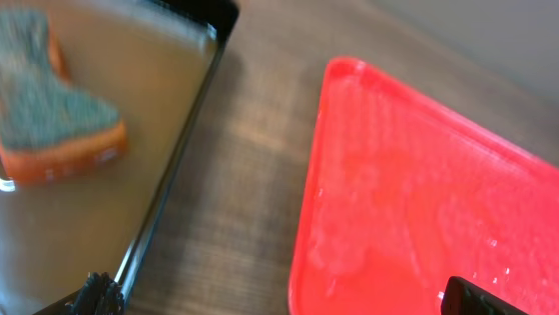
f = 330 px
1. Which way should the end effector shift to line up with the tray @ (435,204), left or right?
Right.
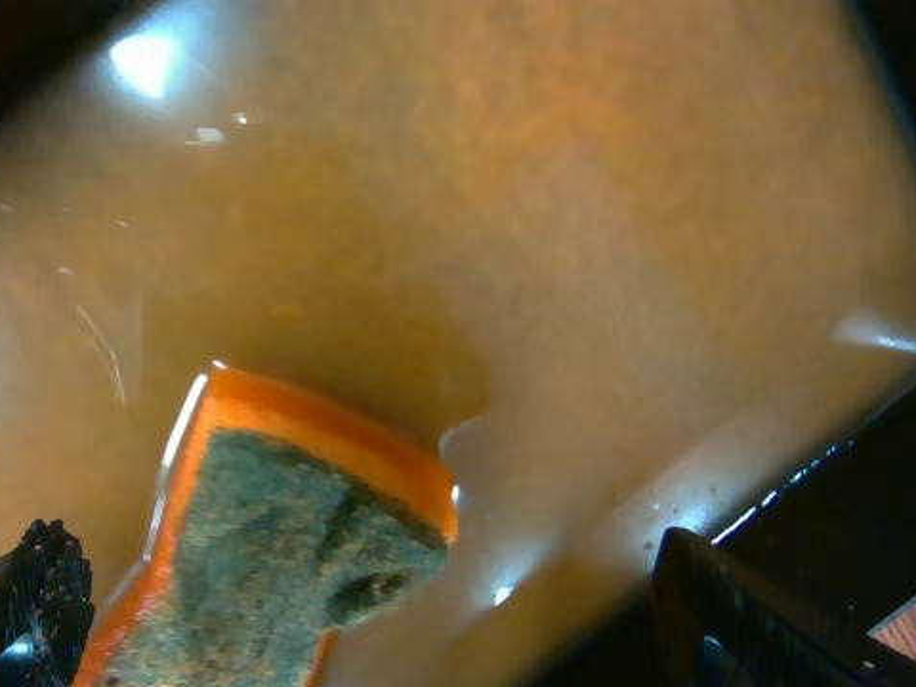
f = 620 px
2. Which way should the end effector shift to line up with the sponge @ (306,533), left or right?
Left.
